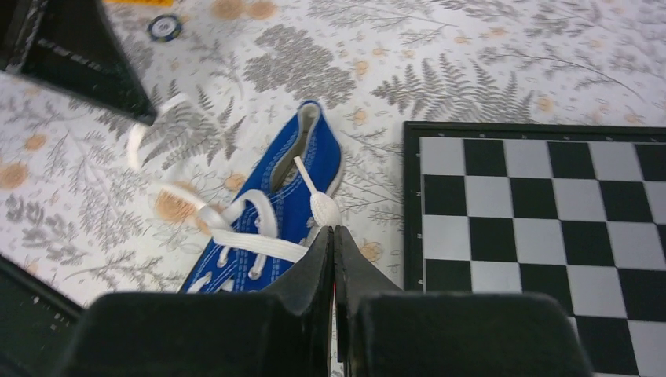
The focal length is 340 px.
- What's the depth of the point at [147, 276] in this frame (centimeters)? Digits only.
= 29.3
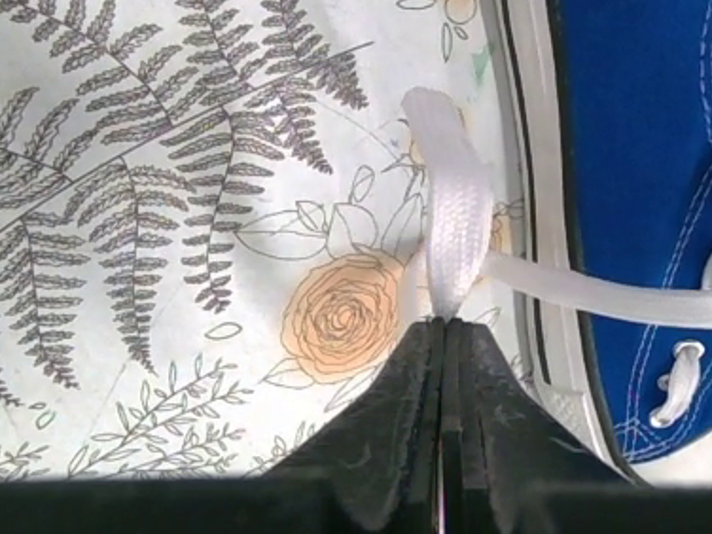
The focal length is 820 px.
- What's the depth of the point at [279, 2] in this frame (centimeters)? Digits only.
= 18.9
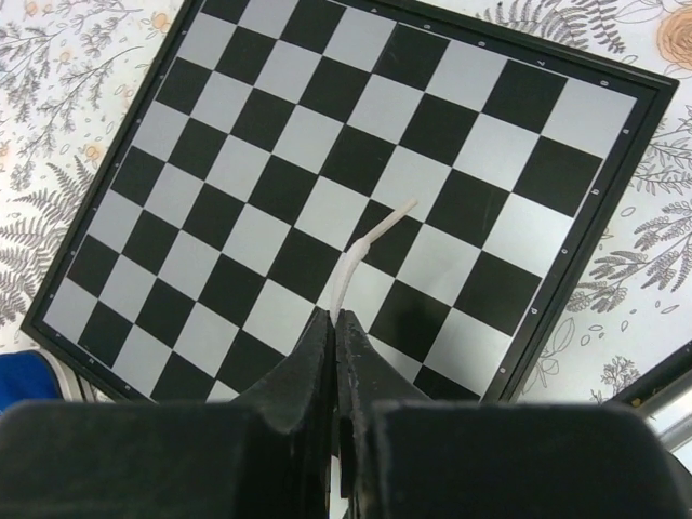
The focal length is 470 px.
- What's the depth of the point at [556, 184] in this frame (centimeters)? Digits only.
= 25.4
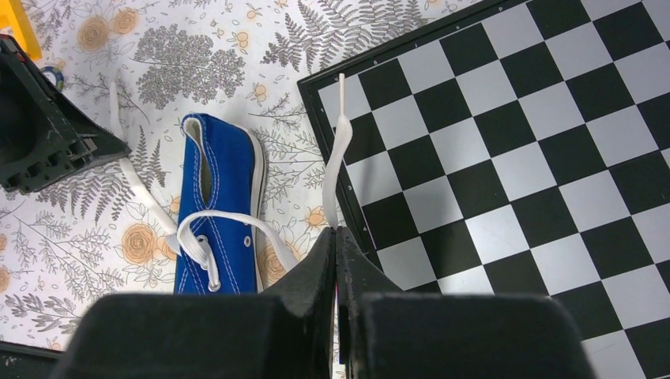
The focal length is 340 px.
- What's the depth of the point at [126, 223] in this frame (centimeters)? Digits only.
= 34.0
